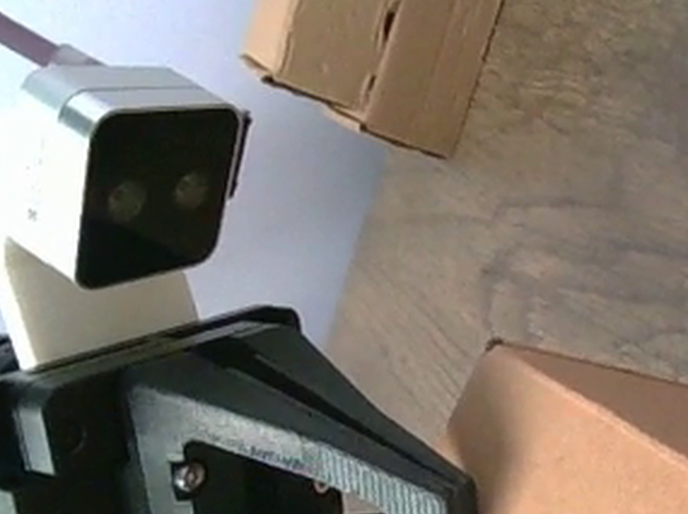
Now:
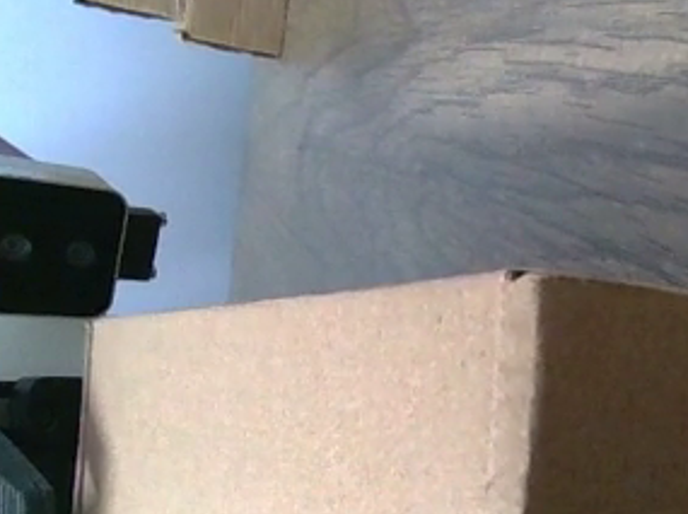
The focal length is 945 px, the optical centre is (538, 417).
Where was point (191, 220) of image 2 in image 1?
[282, 277]
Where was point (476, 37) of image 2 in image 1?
out of view
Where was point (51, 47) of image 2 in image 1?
hidden
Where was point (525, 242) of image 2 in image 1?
out of view
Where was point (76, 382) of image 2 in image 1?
out of view
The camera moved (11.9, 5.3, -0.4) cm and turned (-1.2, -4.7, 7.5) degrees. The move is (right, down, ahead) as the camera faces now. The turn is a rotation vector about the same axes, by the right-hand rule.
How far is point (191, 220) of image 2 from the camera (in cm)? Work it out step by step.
In image 1: (282, 277)
Lens distortion: small
Without the rotation = (282, 277) rotated by (1.2, 4.7, -7.5) degrees = (346, 289)
Disparity in x = 346 − 191 = 155 px
Pixels from centre = 346 − 538 = -192 px
Depth = (focal length × move right − pixels from centre × move ahead) ÷ disparity = (945 × 11.9 − (-192) × (-0.4)) ÷ 155 = (11245.5 − 76.8) ÷ 155 = 11168.7 ÷ 155 = 72.1 cm
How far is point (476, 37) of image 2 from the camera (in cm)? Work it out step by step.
In image 1: out of view, so can't triangulate
Depth by eye ≈ 24.7 cm
